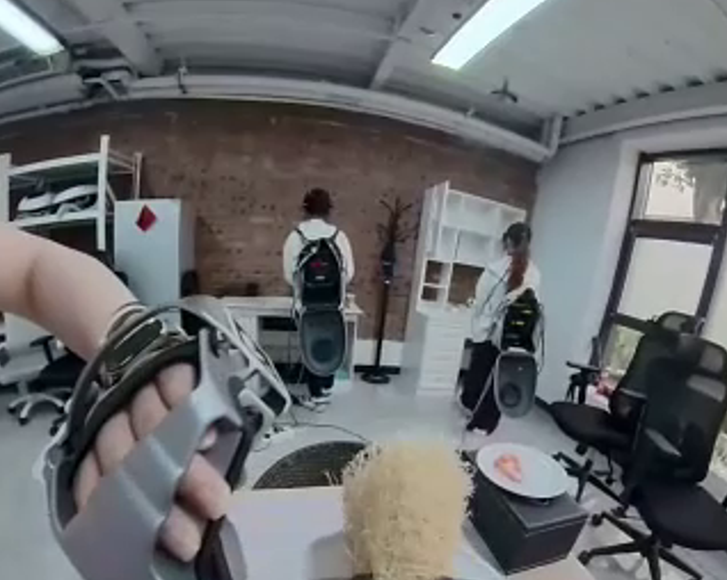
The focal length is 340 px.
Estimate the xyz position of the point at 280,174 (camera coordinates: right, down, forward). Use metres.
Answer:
(-0.755, -1.068, 3.288)

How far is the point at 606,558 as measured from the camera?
106.6cm

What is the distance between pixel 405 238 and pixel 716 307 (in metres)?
2.712

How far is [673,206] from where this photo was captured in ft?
7.552

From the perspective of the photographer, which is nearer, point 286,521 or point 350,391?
point 286,521

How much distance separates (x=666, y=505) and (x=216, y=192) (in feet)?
12.643

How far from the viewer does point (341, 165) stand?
3.362 meters

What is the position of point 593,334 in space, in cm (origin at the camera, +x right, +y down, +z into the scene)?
(209.1, 29.1, 277.7)

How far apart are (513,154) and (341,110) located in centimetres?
178.1

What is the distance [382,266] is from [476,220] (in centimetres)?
104.9

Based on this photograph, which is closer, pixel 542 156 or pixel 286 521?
pixel 286 521

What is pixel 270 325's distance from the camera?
3.073 metres

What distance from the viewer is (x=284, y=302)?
10.134ft

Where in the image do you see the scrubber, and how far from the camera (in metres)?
[405,501], 0.086 metres

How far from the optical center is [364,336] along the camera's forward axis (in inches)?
137.89

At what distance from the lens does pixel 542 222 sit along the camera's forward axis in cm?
350.9

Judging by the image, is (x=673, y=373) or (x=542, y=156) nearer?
(x=673, y=373)

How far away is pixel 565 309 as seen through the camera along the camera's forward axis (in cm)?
298.2
